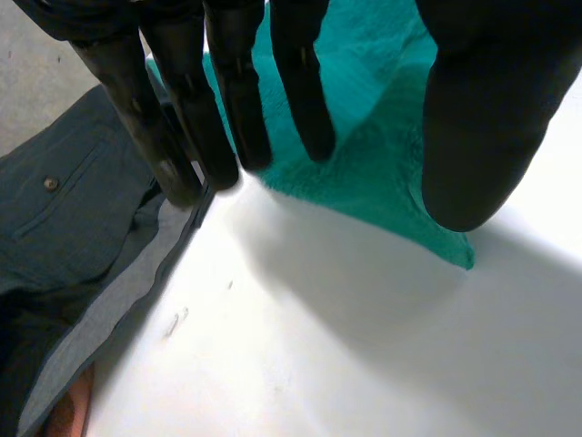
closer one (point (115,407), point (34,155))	Point (115,407).
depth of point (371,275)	18.6 centimeters.
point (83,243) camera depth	31.4 centimeters.
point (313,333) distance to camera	18.7 centimeters.
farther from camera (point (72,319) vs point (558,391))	Point (72,319).
